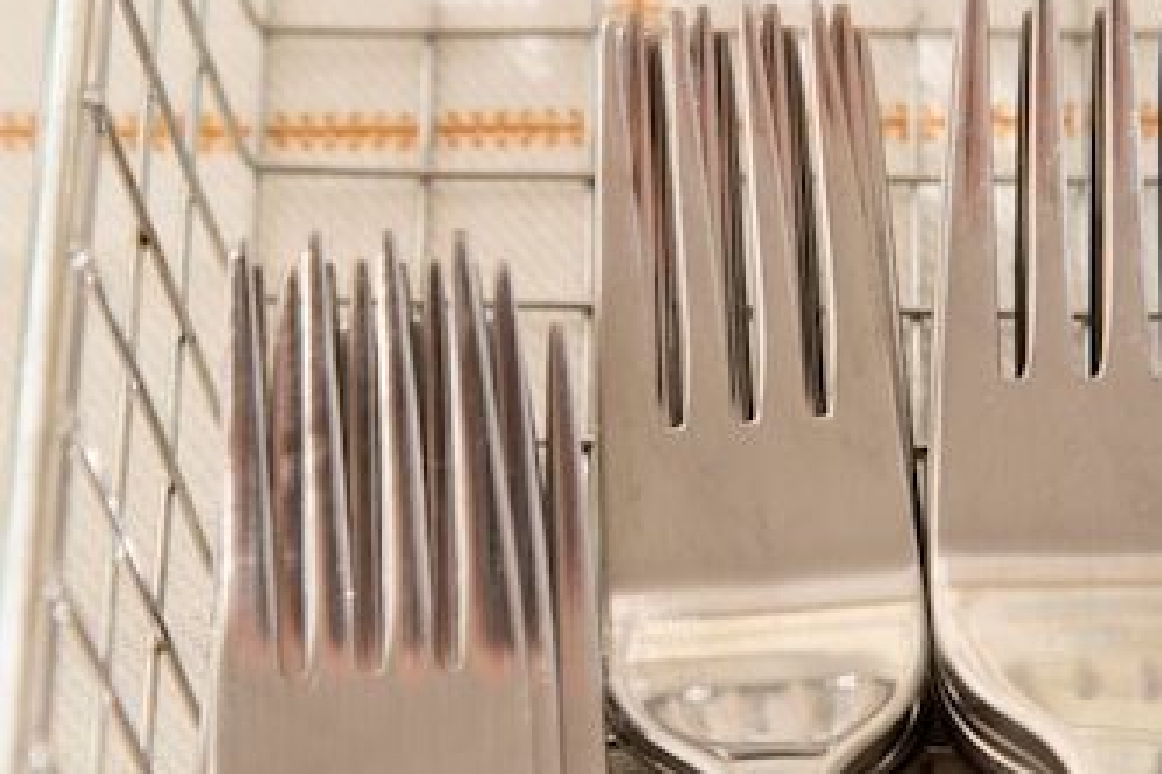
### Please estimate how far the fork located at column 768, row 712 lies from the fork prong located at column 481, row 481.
30 mm

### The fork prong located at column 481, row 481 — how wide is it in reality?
4 mm

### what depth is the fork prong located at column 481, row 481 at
358 mm

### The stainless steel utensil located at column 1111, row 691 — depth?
349 mm

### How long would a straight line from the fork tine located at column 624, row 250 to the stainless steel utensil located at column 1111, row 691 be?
58 mm

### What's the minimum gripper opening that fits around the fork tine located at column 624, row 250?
4 mm

